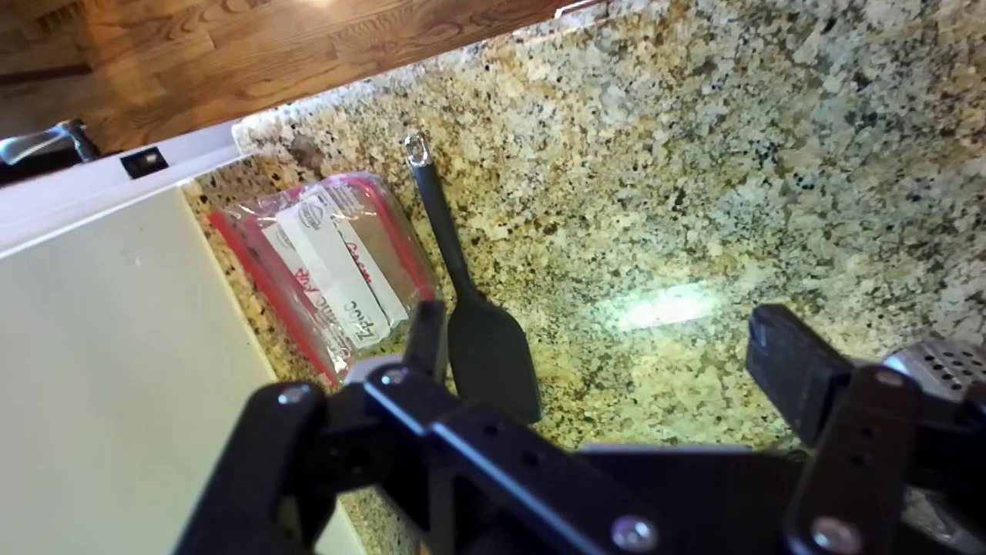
Is the plastic bag's width bigger than 9.8 centimetres? Write 1 for yes and 0 for no. 1
I want to know how far the plastic bag is from the camera. Use cm. 54.6
How far is the plastic bag near [320, 237] located from the black spatula near [491, 363]? Use cm. 23.6
